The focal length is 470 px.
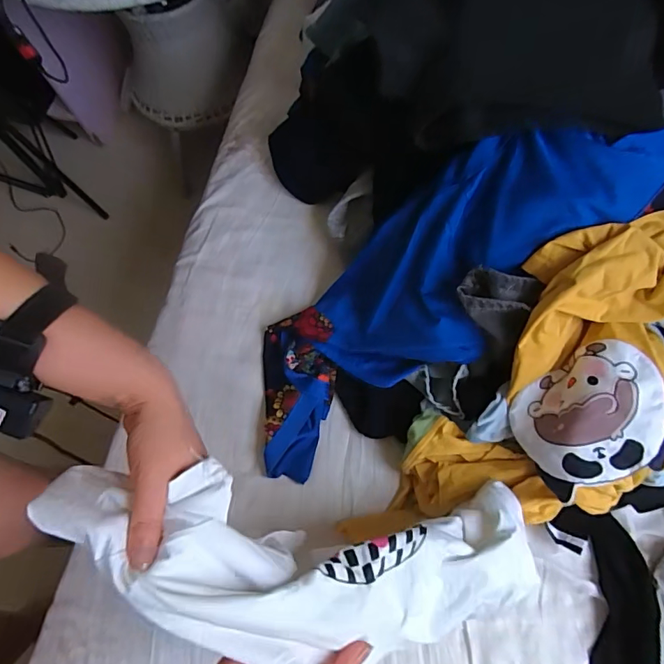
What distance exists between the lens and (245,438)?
598 mm

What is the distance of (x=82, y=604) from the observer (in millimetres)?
553

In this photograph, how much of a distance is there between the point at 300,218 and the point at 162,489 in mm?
468

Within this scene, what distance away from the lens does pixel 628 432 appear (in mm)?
427

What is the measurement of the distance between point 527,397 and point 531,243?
0.516 ft

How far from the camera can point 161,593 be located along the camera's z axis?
292 mm

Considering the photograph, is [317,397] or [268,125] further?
[268,125]

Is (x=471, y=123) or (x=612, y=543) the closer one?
(x=471, y=123)

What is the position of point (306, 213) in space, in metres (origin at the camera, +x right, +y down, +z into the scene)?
(-0.037, -0.179, 0.701)

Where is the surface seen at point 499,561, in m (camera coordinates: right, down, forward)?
(0.150, 0.204, 0.429)

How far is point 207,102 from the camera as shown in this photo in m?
1.150

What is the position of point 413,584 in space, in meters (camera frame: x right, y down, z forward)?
(0.066, 0.203, 0.391)

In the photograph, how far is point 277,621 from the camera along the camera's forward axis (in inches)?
12.43

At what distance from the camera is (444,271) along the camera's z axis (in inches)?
20.26

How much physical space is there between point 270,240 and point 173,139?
0.823 meters

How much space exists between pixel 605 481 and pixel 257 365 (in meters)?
0.414

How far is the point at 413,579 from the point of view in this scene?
15.44 inches

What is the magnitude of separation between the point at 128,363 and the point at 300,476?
307 millimetres

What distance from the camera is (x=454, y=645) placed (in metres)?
0.525

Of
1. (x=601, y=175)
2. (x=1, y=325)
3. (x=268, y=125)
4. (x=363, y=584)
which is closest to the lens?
(x=1, y=325)

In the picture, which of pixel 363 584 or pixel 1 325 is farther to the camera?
pixel 363 584

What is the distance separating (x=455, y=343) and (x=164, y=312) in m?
0.407

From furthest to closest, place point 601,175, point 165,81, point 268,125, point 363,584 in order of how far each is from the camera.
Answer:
point 165,81 → point 268,125 → point 601,175 → point 363,584
